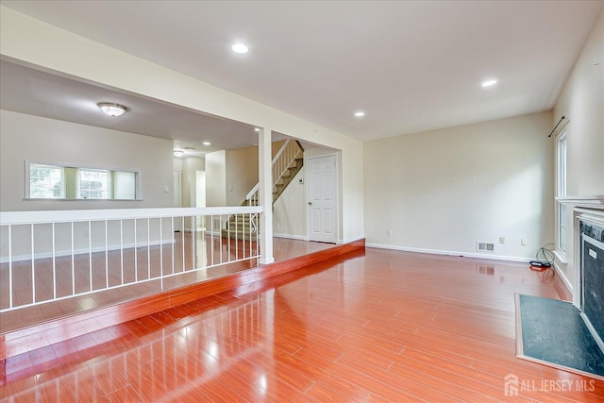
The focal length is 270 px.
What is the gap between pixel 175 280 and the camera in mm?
3381

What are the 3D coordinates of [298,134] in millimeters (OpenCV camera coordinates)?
(-58, -1185, 4781)

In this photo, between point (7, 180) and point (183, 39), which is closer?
point (183, 39)

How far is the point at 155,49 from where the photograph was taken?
2.58 metres

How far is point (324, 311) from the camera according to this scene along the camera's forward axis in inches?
110

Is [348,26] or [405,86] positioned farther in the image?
[405,86]

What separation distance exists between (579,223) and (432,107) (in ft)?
7.96

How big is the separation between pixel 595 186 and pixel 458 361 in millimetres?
2063

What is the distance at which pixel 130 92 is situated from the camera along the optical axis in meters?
2.69

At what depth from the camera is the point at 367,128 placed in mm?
5559

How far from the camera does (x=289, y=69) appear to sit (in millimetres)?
3012

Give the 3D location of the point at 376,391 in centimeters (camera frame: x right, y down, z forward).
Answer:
(45, 114, 162)

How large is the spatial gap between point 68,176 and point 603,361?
776 centimetres

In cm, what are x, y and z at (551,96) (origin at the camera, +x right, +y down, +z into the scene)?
(361, -152, 391)

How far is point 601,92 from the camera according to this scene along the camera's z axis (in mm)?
2266

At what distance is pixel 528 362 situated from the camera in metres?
1.88

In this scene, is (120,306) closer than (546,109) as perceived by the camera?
Yes

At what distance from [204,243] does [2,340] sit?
443 cm

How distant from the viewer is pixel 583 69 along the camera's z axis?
269 cm

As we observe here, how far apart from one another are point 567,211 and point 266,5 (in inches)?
157

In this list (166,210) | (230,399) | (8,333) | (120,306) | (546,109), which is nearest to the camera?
(230,399)

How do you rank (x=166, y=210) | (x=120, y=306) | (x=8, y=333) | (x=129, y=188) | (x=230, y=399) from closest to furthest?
(x=230, y=399) → (x=8, y=333) → (x=120, y=306) → (x=166, y=210) → (x=129, y=188)

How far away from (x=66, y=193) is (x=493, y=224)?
326 inches
